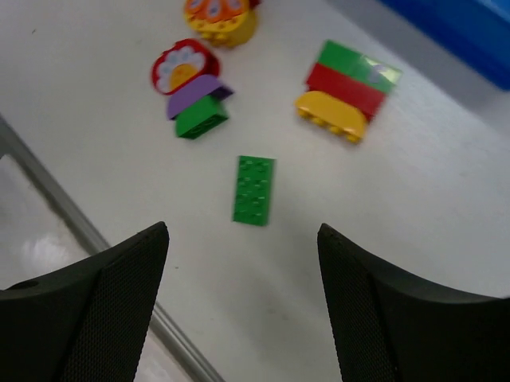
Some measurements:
Operator: What is the Euclidean distance from the gripper fingertips to the flat green brick located at [254, 189]?
Robot: ~14.3cm
